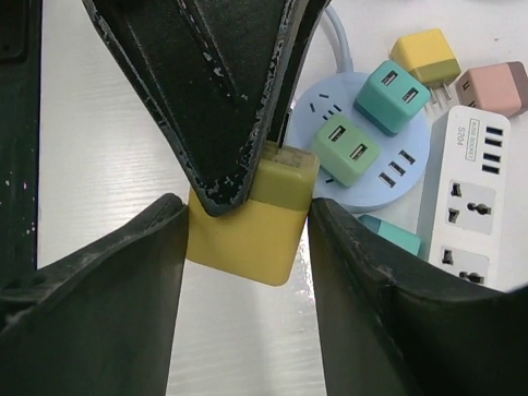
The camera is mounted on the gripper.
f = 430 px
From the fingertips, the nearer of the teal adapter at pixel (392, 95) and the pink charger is the teal adapter.
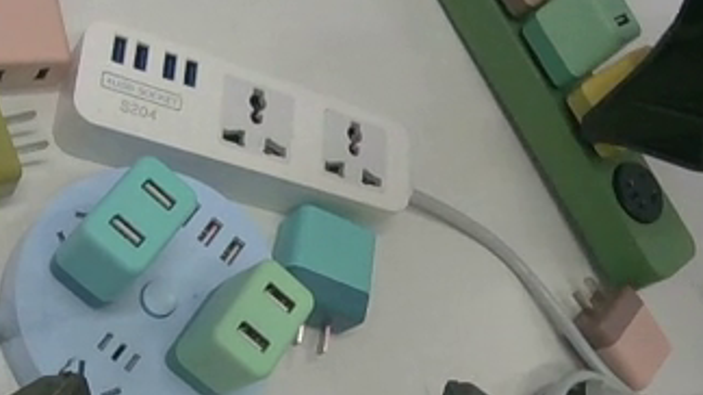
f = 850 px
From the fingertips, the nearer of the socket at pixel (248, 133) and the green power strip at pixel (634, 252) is the socket.
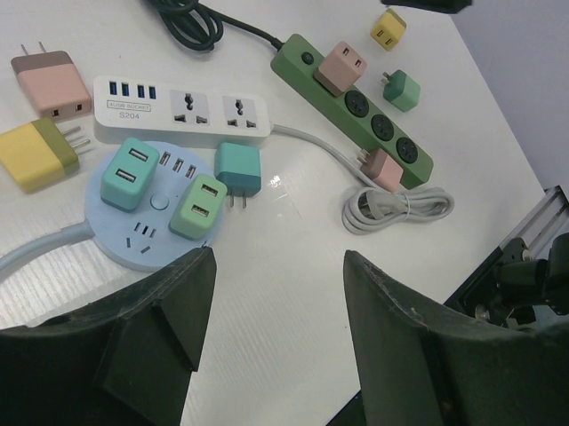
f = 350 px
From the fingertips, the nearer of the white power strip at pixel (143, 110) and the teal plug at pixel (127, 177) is the teal plug.
